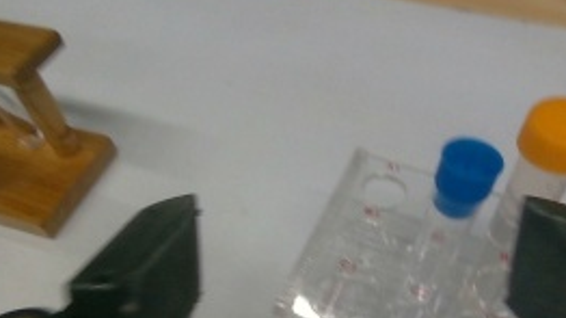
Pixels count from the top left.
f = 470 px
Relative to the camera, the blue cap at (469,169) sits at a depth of 12 centimeters.
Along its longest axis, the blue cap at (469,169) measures 2 centimeters.
